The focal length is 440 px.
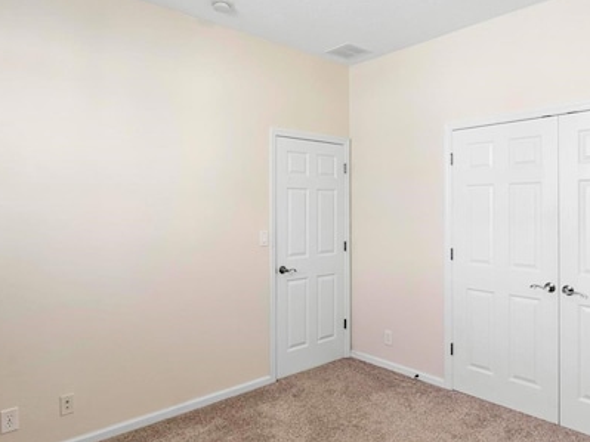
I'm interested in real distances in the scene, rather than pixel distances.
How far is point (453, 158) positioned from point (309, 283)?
1.68 meters

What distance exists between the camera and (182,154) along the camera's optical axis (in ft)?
10.8

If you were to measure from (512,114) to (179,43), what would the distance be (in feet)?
8.22

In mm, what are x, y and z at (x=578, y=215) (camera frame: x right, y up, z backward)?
(1883, 40, -2857)

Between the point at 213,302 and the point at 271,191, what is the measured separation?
3.41 feet

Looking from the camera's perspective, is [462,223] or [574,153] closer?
[574,153]

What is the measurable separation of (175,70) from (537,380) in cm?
343

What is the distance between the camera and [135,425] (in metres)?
3.06

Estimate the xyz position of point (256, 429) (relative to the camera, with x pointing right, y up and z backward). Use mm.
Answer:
(-257, -1410, -3022)

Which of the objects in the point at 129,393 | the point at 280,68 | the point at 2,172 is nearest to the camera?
the point at 2,172

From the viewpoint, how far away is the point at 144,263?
3.10 metres

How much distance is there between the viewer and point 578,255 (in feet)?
9.41

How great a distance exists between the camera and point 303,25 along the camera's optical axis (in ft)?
11.2

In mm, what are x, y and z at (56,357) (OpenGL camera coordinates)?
(-1446, -827, -2755)

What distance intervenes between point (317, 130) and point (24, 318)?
2732mm

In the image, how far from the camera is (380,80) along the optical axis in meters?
4.13

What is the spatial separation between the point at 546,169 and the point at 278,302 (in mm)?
2346

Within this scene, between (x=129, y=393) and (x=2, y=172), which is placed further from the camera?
(x=129, y=393)

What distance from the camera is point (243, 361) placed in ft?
12.0

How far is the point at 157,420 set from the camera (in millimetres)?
3161

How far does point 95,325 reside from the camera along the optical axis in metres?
2.90

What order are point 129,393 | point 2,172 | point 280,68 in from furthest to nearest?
point 280,68
point 129,393
point 2,172
